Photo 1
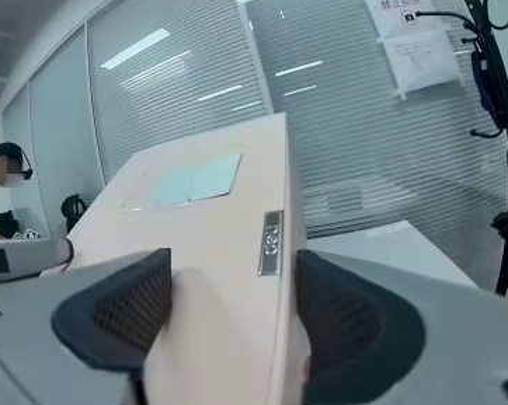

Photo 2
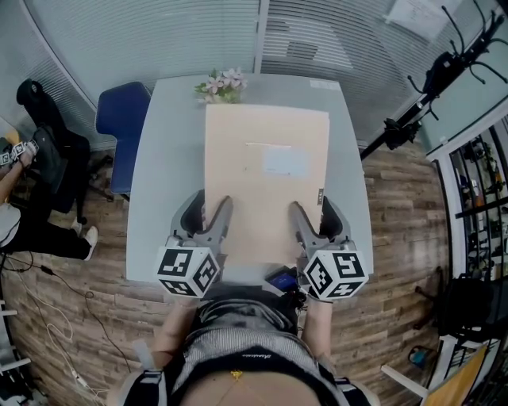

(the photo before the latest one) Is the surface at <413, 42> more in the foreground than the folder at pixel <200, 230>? no
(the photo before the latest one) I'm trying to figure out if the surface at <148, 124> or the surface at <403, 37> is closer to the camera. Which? surface at <403, 37>
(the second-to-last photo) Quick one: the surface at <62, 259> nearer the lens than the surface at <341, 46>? yes
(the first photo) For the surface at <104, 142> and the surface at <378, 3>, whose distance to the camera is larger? surface at <104, 142>
